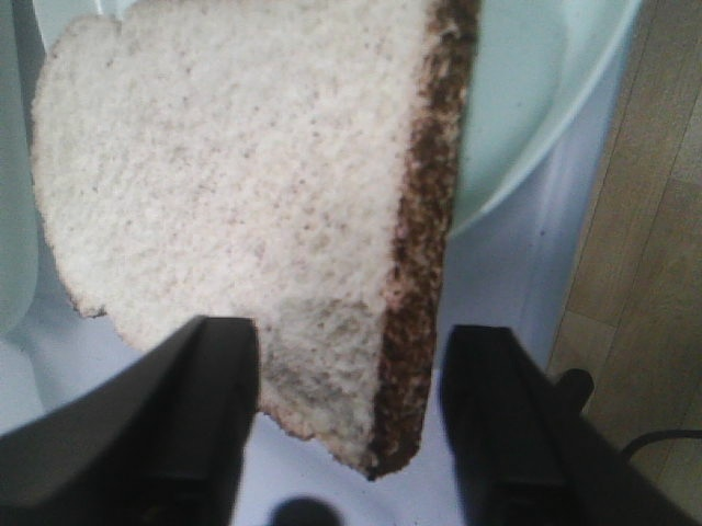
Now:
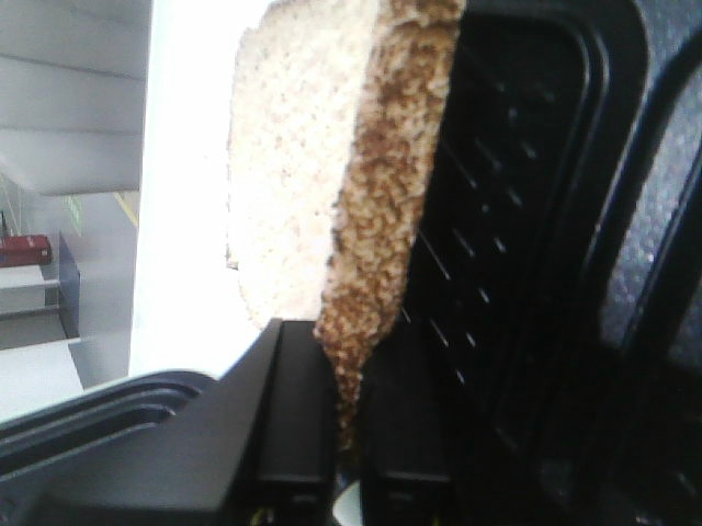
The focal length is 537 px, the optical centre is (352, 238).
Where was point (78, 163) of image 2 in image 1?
out of view
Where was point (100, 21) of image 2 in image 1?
out of view
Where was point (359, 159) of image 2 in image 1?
moved
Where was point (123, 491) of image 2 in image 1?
on the gripper
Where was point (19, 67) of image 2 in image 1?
out of view
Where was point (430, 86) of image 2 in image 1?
moved
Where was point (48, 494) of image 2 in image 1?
on the gripper
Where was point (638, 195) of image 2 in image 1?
out of view
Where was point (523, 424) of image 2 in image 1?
out of view
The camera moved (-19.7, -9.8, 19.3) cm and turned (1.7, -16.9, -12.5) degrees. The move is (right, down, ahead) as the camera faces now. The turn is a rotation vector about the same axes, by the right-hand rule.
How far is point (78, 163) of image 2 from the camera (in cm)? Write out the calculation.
In image 1: out of view, so can't triangulate
Depth ≈ 107.6 cm
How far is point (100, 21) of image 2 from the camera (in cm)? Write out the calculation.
In image 1: out of view, so can't triangulate
Depth ≈ 102.6 cm
